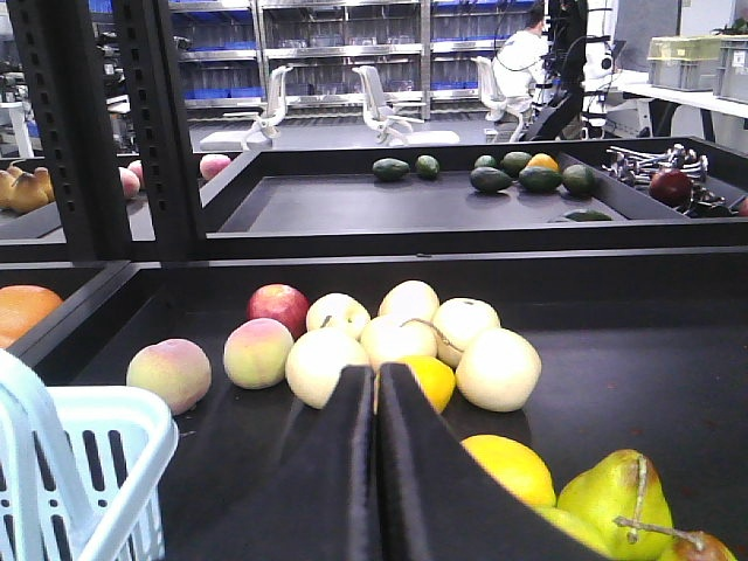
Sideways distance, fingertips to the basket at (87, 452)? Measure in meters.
Left by 0.178 m.
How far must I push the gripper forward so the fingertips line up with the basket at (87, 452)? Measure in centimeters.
Around 20.2 cm.
